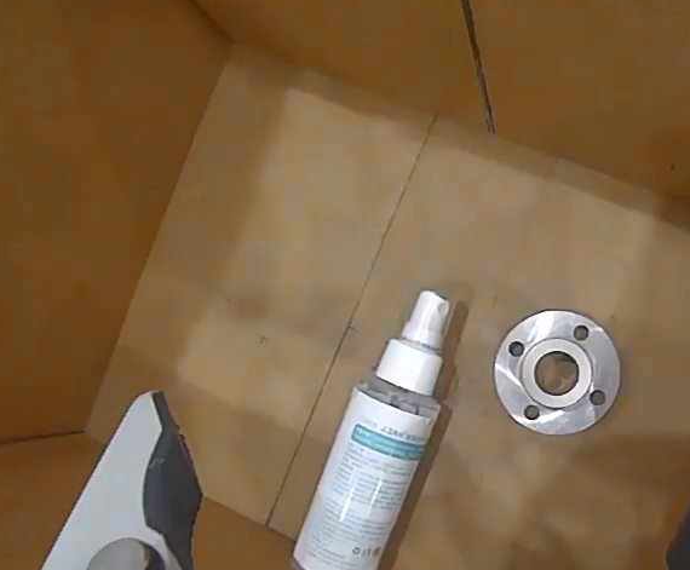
Measured from the camera, the flat round metal flange near (557,368) is 242 mm away.
Between the surface at (396,294) and the white spray bottle near (378,452), the one more in the foreground is the white spray bottle near (378,452).
Of the surface at (229,207) and the surface at (603,559), the shallower in depth is the surface at (603,559).
Behind the surface at (624,338), at a greater camera distance, sits the surface at (133,299), by 89 mm.
